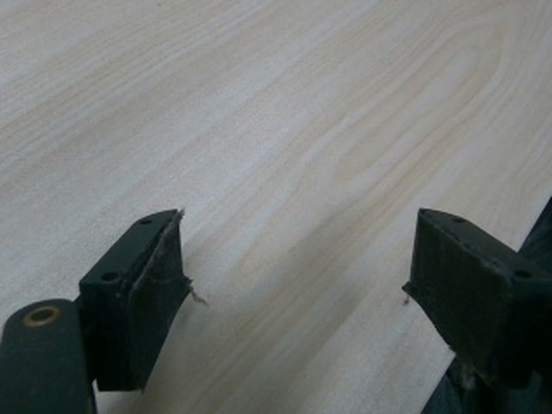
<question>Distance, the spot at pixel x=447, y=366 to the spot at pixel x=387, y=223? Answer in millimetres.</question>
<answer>49</answer>
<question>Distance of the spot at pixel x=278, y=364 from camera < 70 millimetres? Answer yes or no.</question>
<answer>no</answer>
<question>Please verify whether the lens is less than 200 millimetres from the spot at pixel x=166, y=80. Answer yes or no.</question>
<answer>yes</answer>
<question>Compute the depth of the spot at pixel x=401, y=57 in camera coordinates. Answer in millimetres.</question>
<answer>163</answer>
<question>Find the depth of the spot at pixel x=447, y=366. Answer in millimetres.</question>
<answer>118</answer>
